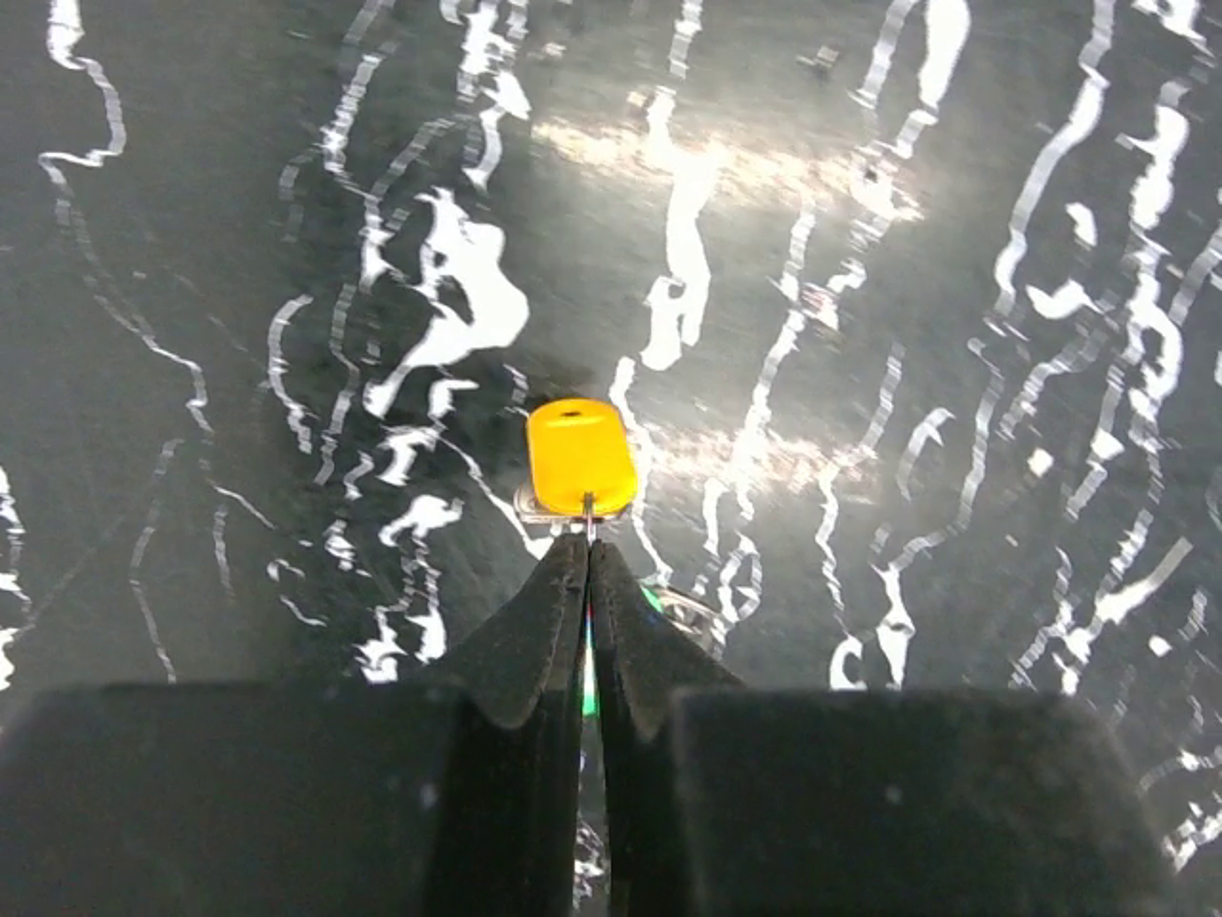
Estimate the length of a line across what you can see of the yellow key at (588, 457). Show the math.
Physical span ~ 2.5 cm
Edge pixels: (530, 464), (632, 453)
Apparent span = sqrt((632 - 530)**2 + (464 - 453)**2) = 103 px
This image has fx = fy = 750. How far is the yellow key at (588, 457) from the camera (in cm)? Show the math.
Distance = focal length * physical span / apparent span = 750 * 2.5 / 103 = 18.2 cm
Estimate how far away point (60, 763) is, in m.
0.031
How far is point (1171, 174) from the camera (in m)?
0.198
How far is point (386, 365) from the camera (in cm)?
19.2
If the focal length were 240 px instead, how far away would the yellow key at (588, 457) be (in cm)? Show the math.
Distance = focal length * physical span / apparent span = 240 * 2.5 / 103 = 5.8 cm
